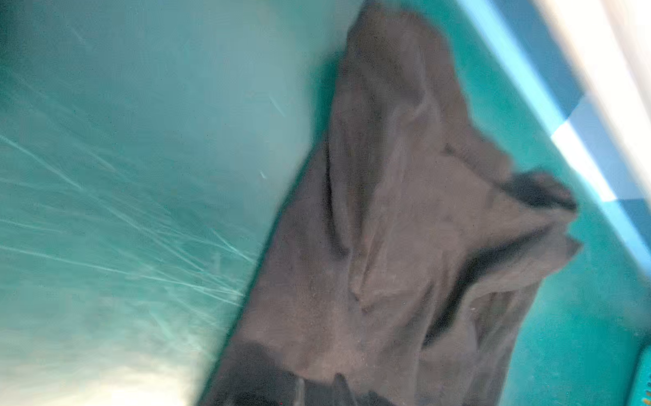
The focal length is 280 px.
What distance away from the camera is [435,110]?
0.554ft

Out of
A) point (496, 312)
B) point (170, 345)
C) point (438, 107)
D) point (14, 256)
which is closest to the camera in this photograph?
point (14, 256)

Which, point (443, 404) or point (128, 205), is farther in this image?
point (443, 404)

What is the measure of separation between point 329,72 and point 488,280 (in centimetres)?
16.5

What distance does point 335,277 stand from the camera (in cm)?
14.4

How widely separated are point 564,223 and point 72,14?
12.23 inches

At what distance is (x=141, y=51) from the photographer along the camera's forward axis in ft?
0.392

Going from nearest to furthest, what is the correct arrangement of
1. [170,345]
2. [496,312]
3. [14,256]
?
[14,256], [170,345], [496,312]

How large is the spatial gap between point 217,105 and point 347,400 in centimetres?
12.7

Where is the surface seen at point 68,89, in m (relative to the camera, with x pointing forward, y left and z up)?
(0.109, 0.103, 0.042)

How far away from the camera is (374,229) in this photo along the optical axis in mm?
152

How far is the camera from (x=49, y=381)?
108 millimetres

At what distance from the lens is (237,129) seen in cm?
13.8

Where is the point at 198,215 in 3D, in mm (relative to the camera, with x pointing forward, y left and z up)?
(131, 62, -6)

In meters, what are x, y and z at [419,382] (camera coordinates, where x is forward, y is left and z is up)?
(0.181, -0.062, -0.112)

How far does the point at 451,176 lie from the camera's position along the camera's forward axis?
186mm

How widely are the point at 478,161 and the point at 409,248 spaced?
81mm

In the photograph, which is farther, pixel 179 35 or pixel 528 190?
pixel 528 190

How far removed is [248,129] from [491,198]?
0.572 ft

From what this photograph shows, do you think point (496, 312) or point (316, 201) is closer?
point (316, 201)

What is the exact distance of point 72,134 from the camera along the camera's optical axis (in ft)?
0.361

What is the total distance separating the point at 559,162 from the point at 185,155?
32.4cm

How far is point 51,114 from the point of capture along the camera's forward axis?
107mm
